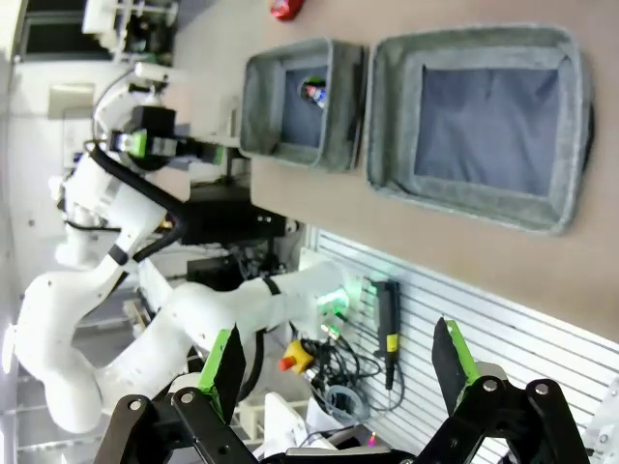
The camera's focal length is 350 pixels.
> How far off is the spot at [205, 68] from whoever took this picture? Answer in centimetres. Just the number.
283.4
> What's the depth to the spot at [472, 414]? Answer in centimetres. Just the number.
8.3
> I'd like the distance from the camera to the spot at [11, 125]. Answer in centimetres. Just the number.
401.4
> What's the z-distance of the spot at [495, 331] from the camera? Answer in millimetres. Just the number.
592
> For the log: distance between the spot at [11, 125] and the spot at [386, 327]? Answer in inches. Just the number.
245.6
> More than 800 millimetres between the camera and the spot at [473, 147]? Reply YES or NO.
NO.
